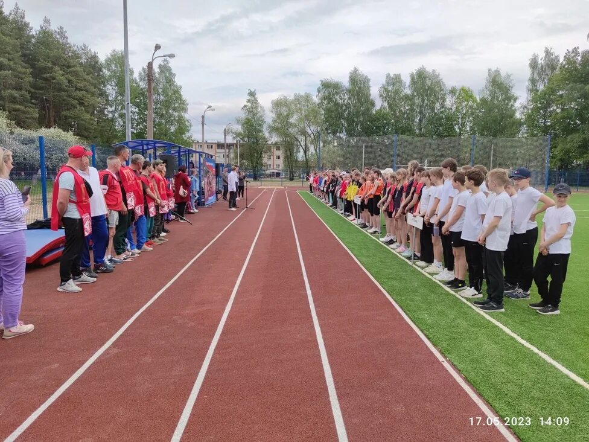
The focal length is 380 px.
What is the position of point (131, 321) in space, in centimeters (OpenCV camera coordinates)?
(-196, 121, 461)

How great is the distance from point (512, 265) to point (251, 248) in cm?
538

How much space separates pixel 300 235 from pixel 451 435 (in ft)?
27.8

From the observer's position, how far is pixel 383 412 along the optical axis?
2.93m

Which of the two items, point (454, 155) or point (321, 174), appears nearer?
point (454, 155)

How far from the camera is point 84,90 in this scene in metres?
42.8

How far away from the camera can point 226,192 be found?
22.8 meters

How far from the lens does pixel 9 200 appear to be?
3.75 metres

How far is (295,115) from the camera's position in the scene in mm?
62562

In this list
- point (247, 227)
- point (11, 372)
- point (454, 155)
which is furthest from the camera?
point (454, 155)

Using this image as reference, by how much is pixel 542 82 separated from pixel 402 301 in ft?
188

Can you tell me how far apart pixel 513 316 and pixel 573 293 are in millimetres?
1755

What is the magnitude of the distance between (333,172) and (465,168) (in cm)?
1478

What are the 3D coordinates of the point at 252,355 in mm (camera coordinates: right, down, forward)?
(-415, 1336, 3799)

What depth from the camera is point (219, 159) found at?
4172 centimetres

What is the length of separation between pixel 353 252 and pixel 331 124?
5791cm

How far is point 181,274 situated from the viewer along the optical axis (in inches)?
264

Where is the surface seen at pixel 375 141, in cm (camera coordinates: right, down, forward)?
(467, -460, 2222)

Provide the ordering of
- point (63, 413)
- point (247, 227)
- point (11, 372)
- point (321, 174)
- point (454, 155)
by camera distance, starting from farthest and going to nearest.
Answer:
point (321, 174) → point (454, 155) → point (247, 227) → point (11, 372) → point (63, 413)

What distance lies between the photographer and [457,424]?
280 cm

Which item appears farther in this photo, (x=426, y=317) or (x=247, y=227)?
(x=247, y=227)

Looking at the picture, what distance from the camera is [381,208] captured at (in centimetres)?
1026

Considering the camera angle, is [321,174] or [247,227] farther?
[321,174]
